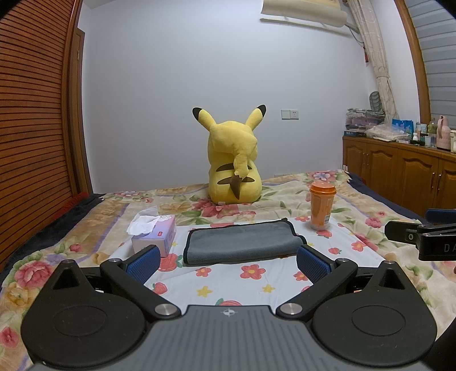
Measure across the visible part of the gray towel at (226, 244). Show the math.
Physical span ≈ 29.6 cm
Endpoints: (184, 249), (301, 236)
Span in pixels = √((301 - 184)² + (249 - 236)²) = 118 px
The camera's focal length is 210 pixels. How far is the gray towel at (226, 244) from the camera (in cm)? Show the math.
Distance = focal length · physical span / span in pixels = 210 · 29.6 / 118 = 52.7 cm
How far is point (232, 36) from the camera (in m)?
1.533
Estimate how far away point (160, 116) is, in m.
1.702
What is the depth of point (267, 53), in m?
1.611
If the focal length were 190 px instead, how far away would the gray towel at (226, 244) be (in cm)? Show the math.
Distance = focal length · physical span / span in pixels = 190 · 29.6 / 118 = 47.7 cm
